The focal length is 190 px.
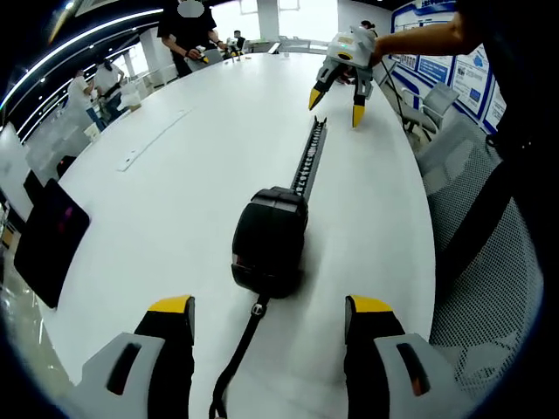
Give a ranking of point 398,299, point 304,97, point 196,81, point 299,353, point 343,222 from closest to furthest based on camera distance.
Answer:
point 299,353
point 398,299
point 343,222
point 304,97
point 196,81

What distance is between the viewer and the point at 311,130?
0.310 m

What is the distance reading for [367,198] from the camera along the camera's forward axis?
232mm

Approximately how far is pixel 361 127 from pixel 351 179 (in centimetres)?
18.8

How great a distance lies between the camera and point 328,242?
19.9cm

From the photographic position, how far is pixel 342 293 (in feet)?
0.540

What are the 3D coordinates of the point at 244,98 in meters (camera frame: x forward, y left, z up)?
(0.466, 0.093, 0.342)

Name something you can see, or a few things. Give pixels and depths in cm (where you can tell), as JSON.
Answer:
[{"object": "dark tablet", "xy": [48, 240]}, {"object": "mesh chair", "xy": [485, 263]}, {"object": "black tape measure case", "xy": [269, 238], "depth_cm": 11.5}, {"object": "white power strip", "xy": [149, 141], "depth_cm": 36.5}]

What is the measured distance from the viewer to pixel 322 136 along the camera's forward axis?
1.018 feet

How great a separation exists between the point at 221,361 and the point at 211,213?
0.176 m

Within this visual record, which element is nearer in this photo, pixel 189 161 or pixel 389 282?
pixel 389 282

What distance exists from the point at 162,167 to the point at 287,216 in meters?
0.297

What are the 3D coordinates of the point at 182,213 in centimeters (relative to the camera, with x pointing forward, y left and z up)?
(23.1, 12.8, 0.0)

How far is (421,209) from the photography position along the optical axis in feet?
0.715

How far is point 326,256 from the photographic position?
19.0cm

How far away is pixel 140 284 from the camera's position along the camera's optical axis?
6.74 inches

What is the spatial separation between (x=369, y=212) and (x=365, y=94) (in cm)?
24.6

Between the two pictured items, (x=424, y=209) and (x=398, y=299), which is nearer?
(x=398, y=299)
